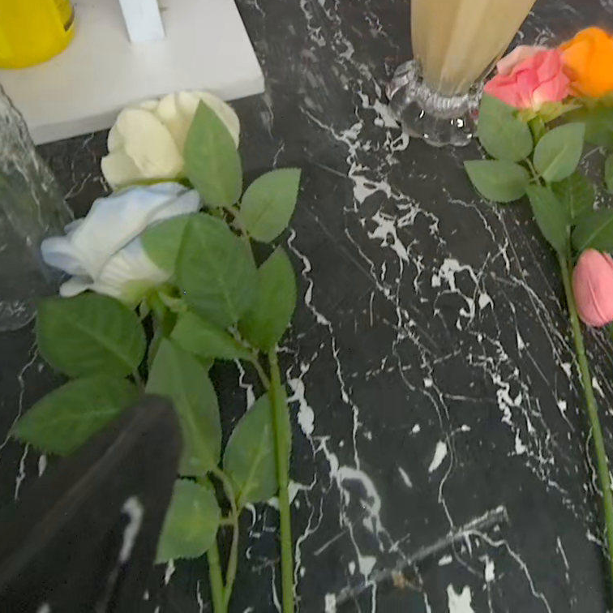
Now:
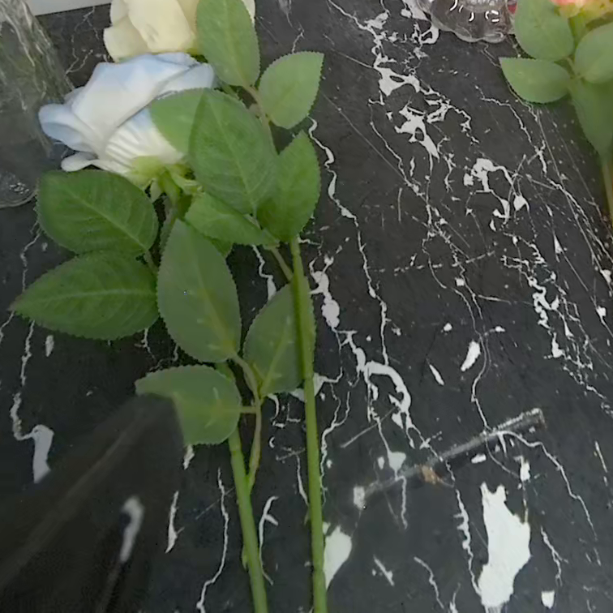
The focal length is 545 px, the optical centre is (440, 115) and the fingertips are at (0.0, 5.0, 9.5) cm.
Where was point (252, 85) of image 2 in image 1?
[234, 205]
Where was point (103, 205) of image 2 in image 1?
[96, 328]
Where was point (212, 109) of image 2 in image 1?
[197, 232]
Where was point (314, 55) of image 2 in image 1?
[292, 171]
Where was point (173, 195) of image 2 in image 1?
[161, 313]
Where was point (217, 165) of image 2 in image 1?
[201, 283]
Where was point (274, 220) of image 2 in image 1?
[254, 331]
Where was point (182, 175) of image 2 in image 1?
[168, 294]
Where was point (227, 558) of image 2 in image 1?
out of view
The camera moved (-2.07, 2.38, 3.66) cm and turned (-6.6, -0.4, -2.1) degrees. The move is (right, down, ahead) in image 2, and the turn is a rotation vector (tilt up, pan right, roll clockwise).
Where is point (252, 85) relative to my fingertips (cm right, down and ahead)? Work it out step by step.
Same point in image 1: (234, 205)
Lens distortion: small, but non-square pixels can throw off triangulation
Estimated depth ≈ 30.2 cm
Right of the camera ≈ -10.4 cm
Down from the camera ≈ -1.5 cm
Offset = (right, down, depth) - fingertips = (-10.4, -1.5, 30.2) - (0.0, 5.0, 9.5) = (-10.4, -6.5, 20.7) cm
Between the fingers? no
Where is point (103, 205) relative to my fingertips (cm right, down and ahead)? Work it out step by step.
Same point in image 1: (96, 328)
Lens distortion: small, but non-square pixels can throw off triangulation
Estimated depth ≈ 25.6 cm
Right of the camera ≈ -15.8 cm
Down from the camera ≈ 4.0 cm
Offset = (right, down, depth) - fingertips = (-15.8, 4.0, 25.6) - (0.0, 5.0, 9.5) = (-15.8, -1.0, 16.1) cm
Between the fingers? no
